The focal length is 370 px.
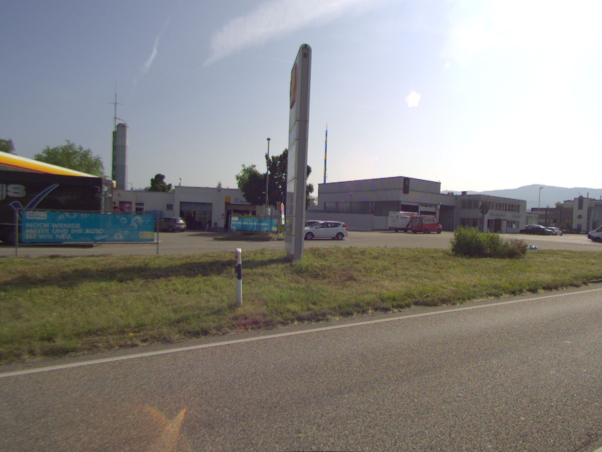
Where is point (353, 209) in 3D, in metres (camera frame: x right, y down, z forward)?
(9.89, -2.87, 68.63)

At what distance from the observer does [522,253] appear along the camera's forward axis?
16648 mm

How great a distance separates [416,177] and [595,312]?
57772 millimetres

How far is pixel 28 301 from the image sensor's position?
6213 mm

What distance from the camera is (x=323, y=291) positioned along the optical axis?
7636 millimetres

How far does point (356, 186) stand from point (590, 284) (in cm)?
5804

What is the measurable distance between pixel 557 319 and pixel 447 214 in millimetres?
67850

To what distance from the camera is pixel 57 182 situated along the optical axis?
70.8 ft

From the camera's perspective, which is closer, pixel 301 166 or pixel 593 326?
pixel 593 326

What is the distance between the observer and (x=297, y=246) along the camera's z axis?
40.4 feet

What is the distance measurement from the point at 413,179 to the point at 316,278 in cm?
5648

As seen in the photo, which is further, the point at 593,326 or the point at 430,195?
the point at 430,195

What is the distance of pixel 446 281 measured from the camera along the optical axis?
900 centimetres

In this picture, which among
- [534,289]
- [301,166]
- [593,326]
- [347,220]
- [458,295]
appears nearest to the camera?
[593,326]

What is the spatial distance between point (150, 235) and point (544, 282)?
1335 cm

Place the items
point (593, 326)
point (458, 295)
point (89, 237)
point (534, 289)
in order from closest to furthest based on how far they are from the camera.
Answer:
point (593, 326)
point (458, 295)
point (534, 289)
point (89, 237)

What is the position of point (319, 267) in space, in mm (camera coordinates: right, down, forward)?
(526, 1129, 10335)

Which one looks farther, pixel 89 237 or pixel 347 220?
pixel 347 220

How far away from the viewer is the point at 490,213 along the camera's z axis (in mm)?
66905

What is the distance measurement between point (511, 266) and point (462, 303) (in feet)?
20.2

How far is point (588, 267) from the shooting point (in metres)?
12.4

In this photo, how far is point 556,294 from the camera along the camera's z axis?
874cm

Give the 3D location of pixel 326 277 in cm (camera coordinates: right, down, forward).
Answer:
(66, 126, 934)
